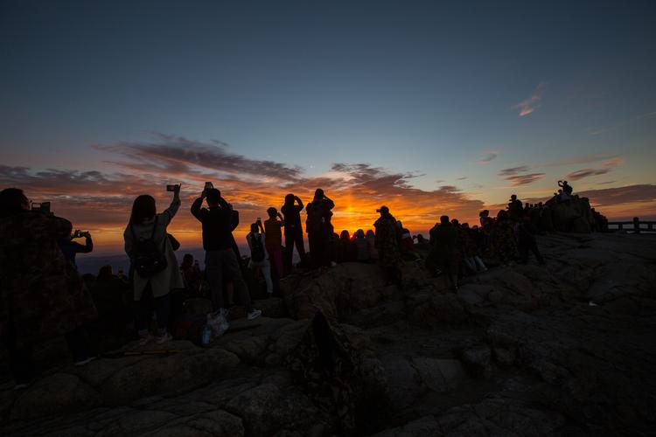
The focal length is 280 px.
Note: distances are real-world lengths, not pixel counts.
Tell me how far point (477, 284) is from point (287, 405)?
30.0 ft

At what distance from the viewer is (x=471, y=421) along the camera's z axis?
4320 mm

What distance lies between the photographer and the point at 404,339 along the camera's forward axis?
7.74m

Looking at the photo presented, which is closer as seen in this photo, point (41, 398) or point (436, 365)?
point (41, 398)

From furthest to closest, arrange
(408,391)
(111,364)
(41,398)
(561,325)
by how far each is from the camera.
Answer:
(561,325), (408,391), (111,364), (41,398)

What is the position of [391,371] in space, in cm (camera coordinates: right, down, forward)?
(128, 309, 573)

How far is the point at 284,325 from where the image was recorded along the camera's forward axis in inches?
242

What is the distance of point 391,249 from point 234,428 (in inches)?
323

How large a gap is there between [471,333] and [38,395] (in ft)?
28.7

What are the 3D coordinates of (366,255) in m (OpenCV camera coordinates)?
(1.68, 1.60, 12.20)

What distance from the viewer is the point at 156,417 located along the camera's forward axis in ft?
10.8

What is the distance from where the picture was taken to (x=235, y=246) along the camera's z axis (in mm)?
6703

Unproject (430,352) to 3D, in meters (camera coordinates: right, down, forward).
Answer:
(2.41, 3.15, 6.62)

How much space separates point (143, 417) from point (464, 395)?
5.16 metres

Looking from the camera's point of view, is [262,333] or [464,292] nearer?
[262,333]

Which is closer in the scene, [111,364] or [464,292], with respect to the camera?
[111,364]

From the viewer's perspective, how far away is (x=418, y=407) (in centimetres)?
494

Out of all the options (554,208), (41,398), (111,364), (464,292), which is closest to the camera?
(41,398)

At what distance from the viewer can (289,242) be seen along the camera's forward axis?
970 cm

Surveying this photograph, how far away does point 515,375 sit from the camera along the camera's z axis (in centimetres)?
568

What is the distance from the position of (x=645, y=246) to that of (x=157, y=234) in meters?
22.4

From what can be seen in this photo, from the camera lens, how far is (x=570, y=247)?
15.5 m

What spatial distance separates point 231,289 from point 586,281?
13.4 meters
